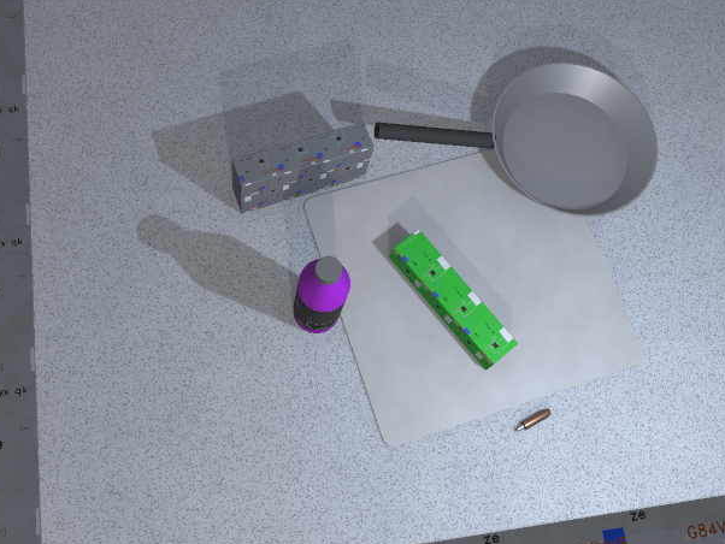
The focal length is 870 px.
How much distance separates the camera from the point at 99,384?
107.3cm

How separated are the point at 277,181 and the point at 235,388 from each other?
267mm

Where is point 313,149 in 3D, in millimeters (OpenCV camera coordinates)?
(-62, -156, 1101)

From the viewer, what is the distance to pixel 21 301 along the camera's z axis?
1.731 metres

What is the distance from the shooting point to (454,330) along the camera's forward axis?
1.140 metres

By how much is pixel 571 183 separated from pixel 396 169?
0.251 meters

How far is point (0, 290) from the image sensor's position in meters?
1.733

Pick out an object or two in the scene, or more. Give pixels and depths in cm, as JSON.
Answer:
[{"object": "bottle", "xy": [320, 294], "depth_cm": 99.0}, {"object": "pan", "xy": [563, 139], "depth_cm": 125.5}, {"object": "box", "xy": [452, 299], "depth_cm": 112.3}]

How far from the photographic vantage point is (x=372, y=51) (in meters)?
1.267

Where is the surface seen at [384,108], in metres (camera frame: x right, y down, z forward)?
(0.032, -0.235, 1.240)

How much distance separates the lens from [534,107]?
126.5 centimetres

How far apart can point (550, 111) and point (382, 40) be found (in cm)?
27.0

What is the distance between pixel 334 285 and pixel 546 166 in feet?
1.388

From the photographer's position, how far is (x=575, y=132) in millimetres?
1261

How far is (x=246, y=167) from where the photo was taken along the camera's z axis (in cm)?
108.1

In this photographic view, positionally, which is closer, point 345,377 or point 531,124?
point 345,377
